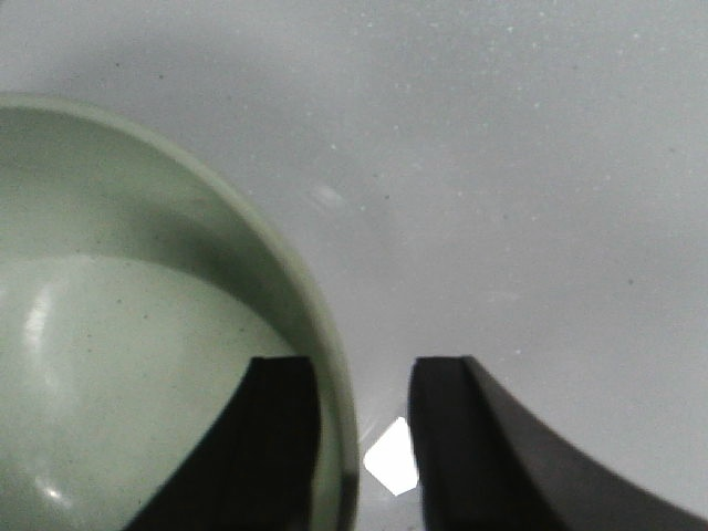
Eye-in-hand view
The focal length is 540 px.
### How far apart are the spot at (466, 59) and the spot at (114, 101) in real space, point to point? (in m) Reply in plain English.
0.101 m

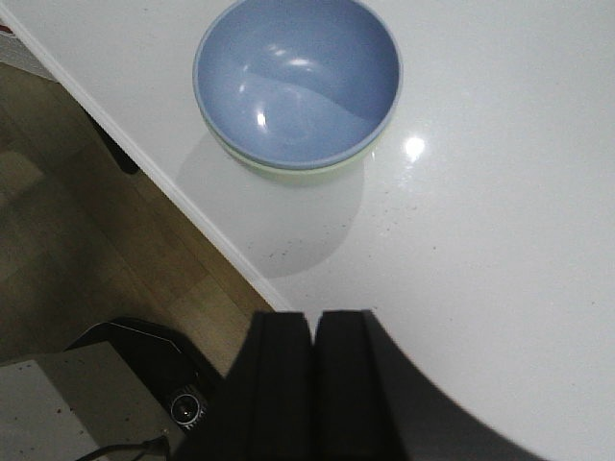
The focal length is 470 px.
### How far apart are the spot at (564, 273) and the spot at (494, 411) in real space, point to point? (in m) Reply in plain English.
0.108 m

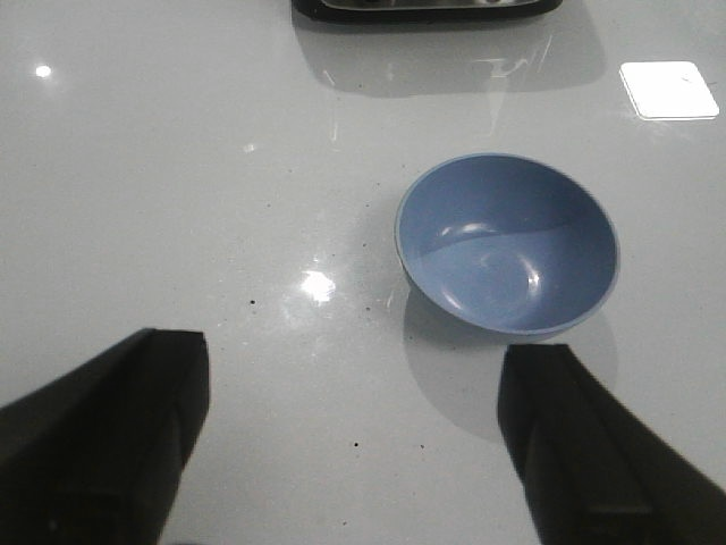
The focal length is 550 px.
### How far apart are the spot at (131, 233) and the spot at (477, 318) in real space, point to point? (in m) Reply in plain English.
0.254 m

